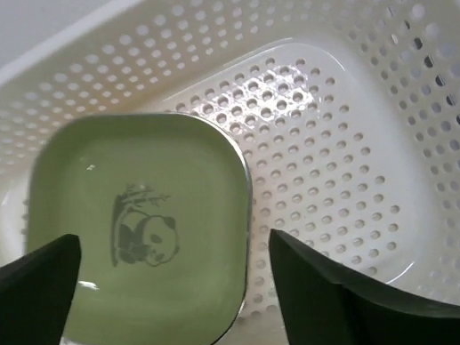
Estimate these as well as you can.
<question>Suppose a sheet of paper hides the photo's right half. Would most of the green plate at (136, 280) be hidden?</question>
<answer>No.</answer>
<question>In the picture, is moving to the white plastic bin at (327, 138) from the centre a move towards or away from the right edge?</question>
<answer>Towards.</answer>
